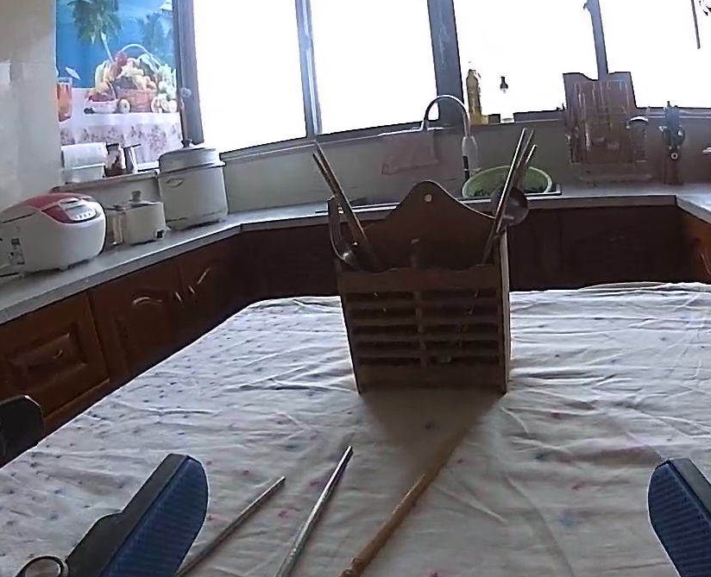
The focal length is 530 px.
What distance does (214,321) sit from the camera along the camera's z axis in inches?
67.56

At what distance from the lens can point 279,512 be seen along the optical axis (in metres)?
0.328

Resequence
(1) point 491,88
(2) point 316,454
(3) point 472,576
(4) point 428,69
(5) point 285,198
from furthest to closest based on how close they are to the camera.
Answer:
(5) point 285,198 → (4) point 428,69 → (1) point 491,88 → (2) point 316,454 → (3) point 472,576

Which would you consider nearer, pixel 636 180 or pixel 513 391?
pixel 513 391

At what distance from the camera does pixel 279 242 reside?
180.9 cm

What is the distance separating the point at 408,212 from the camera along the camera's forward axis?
19.98 inches

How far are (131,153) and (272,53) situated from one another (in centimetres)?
85.7

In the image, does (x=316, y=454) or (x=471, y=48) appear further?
(x=471, y=48)

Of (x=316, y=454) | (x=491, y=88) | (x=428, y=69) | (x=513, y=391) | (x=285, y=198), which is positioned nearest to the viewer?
(x=316, y=454)

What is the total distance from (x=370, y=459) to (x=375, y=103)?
86.77 inches

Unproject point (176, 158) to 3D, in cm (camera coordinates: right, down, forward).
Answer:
(-69.4, -49.6, 192.1)

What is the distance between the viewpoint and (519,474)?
1.079 ft

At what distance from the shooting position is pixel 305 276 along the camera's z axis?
1814mm

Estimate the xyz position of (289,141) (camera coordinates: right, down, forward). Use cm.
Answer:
(-32.8, -70.3, 249.0)

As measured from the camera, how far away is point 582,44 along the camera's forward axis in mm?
1942

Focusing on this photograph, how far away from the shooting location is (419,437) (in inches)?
15.77

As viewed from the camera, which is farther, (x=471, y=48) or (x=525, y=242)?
(x=471, y=48)

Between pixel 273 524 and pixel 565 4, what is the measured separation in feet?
7.605

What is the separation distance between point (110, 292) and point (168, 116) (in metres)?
1.522

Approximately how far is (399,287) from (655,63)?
206.8 centimetres

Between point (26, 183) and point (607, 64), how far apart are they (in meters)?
2.297

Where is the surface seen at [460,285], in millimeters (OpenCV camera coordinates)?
(88, -3, 444)

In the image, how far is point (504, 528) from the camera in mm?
280
